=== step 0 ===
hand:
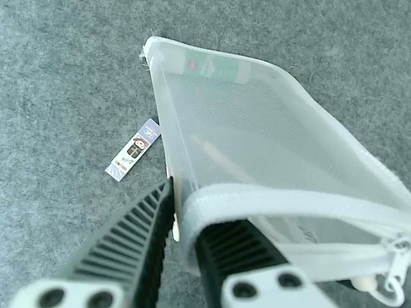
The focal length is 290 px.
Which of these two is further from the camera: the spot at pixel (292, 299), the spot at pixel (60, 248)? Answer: spot at pixel (60, 248)
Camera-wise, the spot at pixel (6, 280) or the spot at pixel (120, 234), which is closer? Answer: spot at pixel (120, 234)
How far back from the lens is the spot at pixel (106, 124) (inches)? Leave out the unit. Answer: 9.9
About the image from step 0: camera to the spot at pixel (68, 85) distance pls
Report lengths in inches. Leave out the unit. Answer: 9.6
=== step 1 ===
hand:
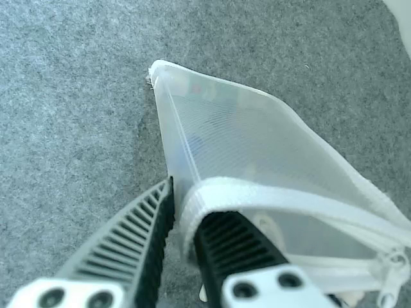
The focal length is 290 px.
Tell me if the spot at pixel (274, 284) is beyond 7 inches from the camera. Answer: No.
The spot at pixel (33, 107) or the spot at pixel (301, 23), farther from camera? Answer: spot at pixel (301, 23)
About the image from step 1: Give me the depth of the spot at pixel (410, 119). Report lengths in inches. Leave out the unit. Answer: 12.5
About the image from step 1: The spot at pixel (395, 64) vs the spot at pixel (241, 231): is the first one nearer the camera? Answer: No.
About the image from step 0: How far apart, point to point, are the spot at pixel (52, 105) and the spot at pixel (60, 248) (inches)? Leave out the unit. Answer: 4.8
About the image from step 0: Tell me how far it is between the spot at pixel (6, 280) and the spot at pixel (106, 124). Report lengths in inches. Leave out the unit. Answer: 6.2
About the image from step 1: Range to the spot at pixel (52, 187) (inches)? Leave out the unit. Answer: 9.5
